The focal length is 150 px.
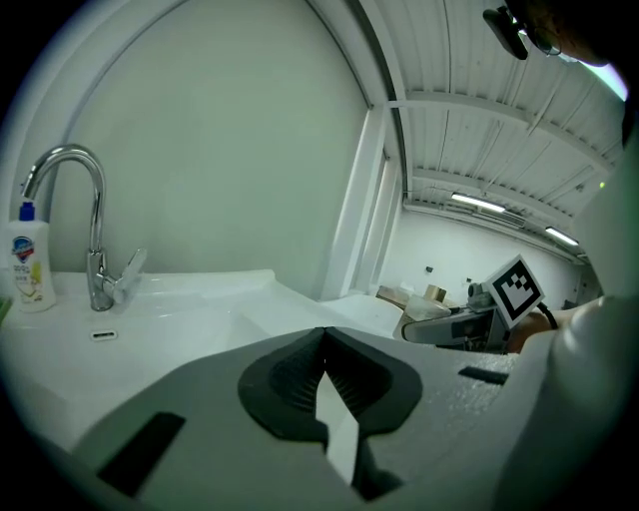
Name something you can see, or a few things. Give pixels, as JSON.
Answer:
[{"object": "soap bottle", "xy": [28, 262]}]

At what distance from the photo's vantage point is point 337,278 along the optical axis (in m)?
1.35

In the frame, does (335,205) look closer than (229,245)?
No

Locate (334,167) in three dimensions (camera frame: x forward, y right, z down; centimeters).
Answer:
(104.4, 10.1, -66.7)

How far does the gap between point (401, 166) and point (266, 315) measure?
3243mm

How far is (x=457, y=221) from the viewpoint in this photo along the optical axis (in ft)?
10.69

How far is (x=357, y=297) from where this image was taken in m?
1.53

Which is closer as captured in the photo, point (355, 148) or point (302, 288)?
point (302, 288)

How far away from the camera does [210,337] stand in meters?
0.28

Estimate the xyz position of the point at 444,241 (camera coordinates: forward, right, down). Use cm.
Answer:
(342.7, 334.4, -38.4)

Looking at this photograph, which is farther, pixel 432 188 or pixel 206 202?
pixel 432 188

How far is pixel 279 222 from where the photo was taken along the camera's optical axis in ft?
2.43

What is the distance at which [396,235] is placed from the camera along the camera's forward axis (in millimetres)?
3965

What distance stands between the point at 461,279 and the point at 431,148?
11.153 feet

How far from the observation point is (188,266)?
0.42m

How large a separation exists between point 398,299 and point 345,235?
115.4 centimetres

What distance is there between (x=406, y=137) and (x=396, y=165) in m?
0.49

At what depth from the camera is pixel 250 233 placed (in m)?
0.61
